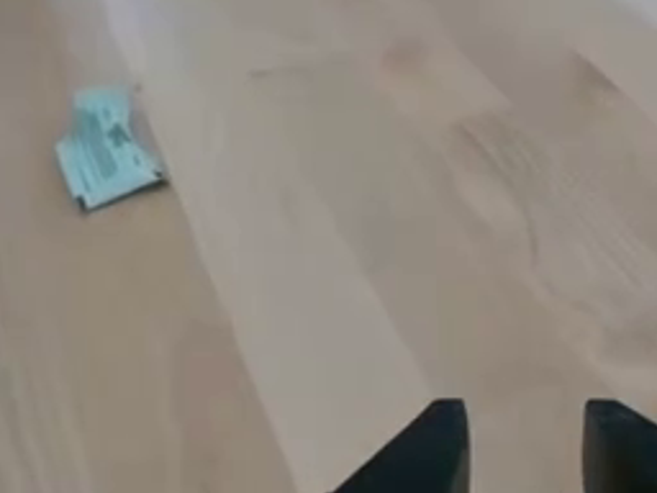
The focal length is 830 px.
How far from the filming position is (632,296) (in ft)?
0.855

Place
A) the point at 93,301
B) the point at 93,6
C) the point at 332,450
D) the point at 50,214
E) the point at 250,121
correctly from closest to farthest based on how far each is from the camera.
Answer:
the point at 332,450, the point at 93,301, the point at 50,214, the point at 250,121, the point at 93,6

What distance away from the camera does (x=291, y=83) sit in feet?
1.176

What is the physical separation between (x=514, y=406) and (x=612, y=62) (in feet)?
0.645

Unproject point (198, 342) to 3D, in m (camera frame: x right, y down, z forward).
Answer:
(-0.038, 0.029, 0.257)

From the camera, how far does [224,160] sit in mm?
322

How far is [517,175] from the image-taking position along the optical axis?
0.308 metres

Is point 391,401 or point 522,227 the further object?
point 522,227

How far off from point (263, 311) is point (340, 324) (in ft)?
0.081

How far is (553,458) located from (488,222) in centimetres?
9.8

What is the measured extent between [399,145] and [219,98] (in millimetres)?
80

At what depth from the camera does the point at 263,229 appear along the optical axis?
293 mm

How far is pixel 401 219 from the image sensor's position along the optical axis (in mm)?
294

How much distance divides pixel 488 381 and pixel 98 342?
11.8 cm

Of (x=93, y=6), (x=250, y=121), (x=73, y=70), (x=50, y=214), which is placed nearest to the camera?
(x=50, y=214)

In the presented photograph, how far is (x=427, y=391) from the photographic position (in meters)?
0.239

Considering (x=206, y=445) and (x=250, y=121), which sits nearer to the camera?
(x=206, y=445)

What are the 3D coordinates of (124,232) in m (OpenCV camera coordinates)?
(-0.069, -0.004, 0.296)

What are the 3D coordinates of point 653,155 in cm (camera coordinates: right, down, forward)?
(12.7, -3.6, 31.3)

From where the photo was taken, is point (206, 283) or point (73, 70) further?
point (73, 70)

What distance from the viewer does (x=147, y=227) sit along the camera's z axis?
0.297 meters

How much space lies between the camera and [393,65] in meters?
0.366

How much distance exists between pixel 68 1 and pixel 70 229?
0.167 meters
